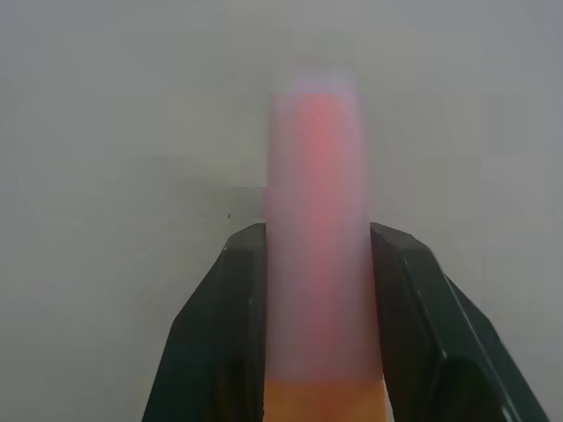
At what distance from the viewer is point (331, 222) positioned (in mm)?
87

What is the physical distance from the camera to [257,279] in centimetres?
6.7

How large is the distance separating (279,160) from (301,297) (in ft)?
0.110

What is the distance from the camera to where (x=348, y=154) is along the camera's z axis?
9.4 cm

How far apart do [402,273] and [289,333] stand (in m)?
0.026

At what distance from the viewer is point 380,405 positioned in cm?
7.6

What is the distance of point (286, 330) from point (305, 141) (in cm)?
4.3

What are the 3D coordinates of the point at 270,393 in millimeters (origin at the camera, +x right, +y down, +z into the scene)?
(-2, 36, 76)

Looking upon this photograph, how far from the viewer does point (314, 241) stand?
86mm

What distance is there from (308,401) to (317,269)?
0.087 ft

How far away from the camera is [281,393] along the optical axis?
0.253 feet

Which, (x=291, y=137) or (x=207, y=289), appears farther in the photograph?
(x=291, y=137)

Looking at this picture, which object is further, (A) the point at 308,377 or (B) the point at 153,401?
(A) the point at 308,377

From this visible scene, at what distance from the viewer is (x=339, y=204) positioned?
3.50 inches

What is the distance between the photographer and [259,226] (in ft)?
0.299

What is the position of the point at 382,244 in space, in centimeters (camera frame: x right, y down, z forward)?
(2.1, 0.7, 8.1)

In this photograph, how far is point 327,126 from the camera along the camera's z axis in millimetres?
94

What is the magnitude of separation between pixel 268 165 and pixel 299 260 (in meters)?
0.029

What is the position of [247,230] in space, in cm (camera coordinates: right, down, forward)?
(-0.8, 0.4, 8.7)
